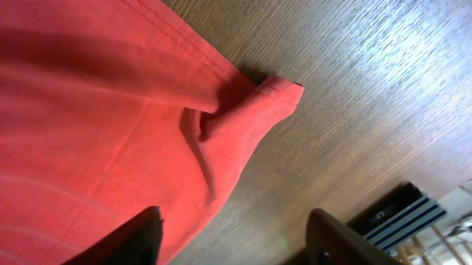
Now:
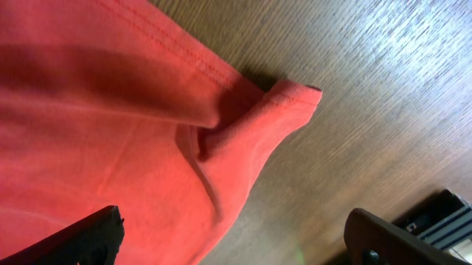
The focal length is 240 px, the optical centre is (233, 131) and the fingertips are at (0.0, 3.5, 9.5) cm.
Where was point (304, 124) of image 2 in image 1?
[289, 115]
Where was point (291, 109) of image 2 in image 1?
[278, 100]
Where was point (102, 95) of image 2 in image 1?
[121, 80]
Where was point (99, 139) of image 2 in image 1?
[114, 119]
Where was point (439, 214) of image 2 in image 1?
[404, 203]
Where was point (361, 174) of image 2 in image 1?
[337, 164]
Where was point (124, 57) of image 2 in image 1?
[143, 50]
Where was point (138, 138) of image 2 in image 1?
[147, 119]
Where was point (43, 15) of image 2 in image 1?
[79, 12]
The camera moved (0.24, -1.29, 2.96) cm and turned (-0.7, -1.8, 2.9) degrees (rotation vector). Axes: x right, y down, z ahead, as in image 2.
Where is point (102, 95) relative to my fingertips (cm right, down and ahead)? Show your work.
In image 1: (121, 80)
Lens distortion: small
Without the rotation = (121, 80) rotated by (0.7, 1.8, -2.9) degrees = (127, 83)
Shift in x = 127 - 102 = 25 px
Pixels from centre = 127 - 233 = -106 px
Depth = (focal length × move right - pixels from centre × move ahead) / shift = (240 × 0.24 - (-106) × 2.96) / 25 = (57.6 - (-313.76)) / 25 = 371.36 / 25 = 14.9 cm
Right of the camera = (x - centre x) × depth / focal length = (102 - 233) × 14.9 / 240 = -8.1 cm
Down from the camera = (y - centre y) × depth / focal length = (95 - 131) × 14.9 / 240 = -2.2 cm
Offset = (right, down, depth) - fingertips = (-8.1, -2.2, 14.9) - (0.0, 3.5, 9.5) = (-8.1, -5.7, 5.4) cm
Would closing now pinch that exact spot? no
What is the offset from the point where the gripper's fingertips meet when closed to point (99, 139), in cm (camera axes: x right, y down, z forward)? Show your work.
In image 1: (114, 119)
Lens distortion: small
Without the rotation = (114, 119) rotated by (0.7, 1.8, -2.9) degrees = (123, 122)
Shift in x = 123 - 99 = 24 px
Pixels from centre = 123 - 233 = -110 px
Depth = (focal length × move right - pixels from centre × move ahead) / shift = (240 × 0.24 - (-110) × 2.96) / 24 = (57.6 - (-325.6)) / 24 = 383.2 / 24 = 16.0 cm
Right of the camera = (x - centre x) × depth / focal length = (99 - 233) × 16.0 / 240 = -8.9 cm
Down from the camera = (y - centre y) × depth / focal length = (139 - 131) × 16.0 / 240 = 0.5 cm
Offset = (right, down, depth) - fingertips = (-8.9, 0.5, 16.0) - (0.0, 3.5, 9.5) = (-8.9, -3.0, 6.5) cm
Would closing now pinch that exact spot? no
